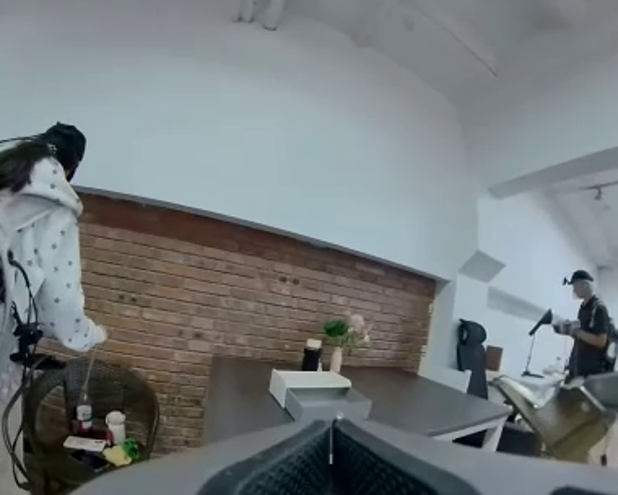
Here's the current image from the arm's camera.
the container located at (314, 393) z-depth - 70cm.
the point at (425, 378) z-depth - 122cm.
the point at (428, 88) z-depth - 189cm.
the point at (467, 132) z-depth - 188cm.
the point at (449, 458) z-depth - 5cm.
